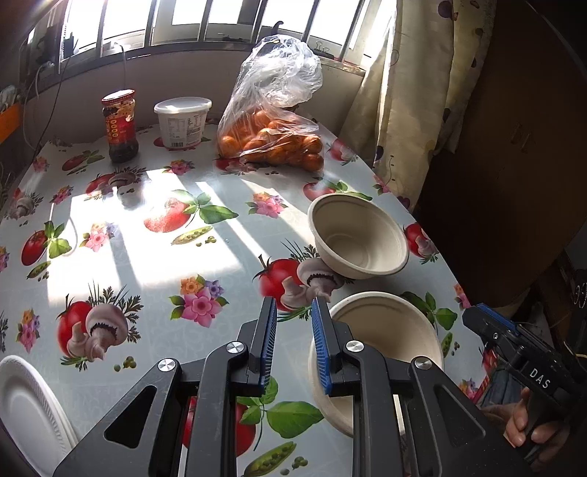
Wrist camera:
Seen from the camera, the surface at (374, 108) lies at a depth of 57.0 cm.
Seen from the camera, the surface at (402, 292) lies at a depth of 27.3 cm.
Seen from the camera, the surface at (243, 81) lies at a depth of 30.3 cm.
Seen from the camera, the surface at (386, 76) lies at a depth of 41.1 cm.
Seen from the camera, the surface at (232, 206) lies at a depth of 30.5 cm.
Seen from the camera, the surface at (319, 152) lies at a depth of 39.9 cm.
